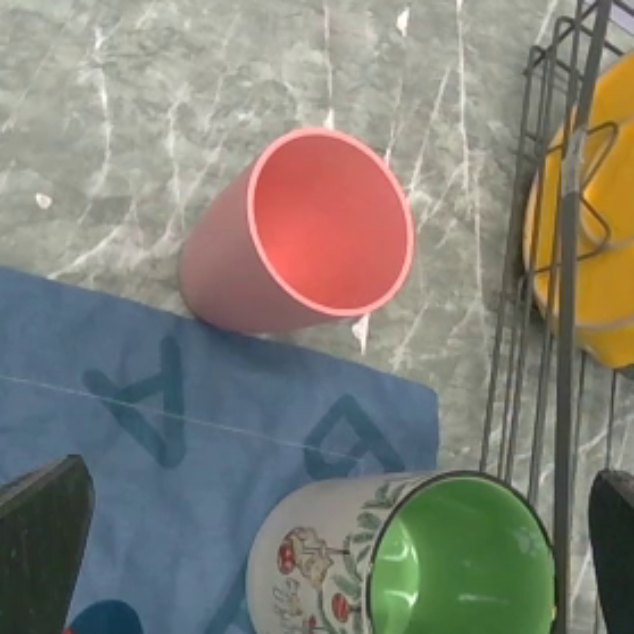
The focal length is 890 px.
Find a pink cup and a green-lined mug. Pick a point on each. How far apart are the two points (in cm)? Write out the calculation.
Pink cup: at (307, 242), depth ≈ 42.2 cm
Green-lined mug: at (403, 589), depth ≈ 45.7 cm
Gap across the image ≈ 17.9 cm
Depth gap = 45.7 - 42.2 = 3.5 cm
Straight-line distance = √(gap across the image² + depth gap²) = √(17.9² + 3.5²) = 18.2 cm
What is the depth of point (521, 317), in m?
0.56
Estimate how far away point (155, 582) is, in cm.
40.3
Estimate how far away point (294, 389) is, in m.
0.46
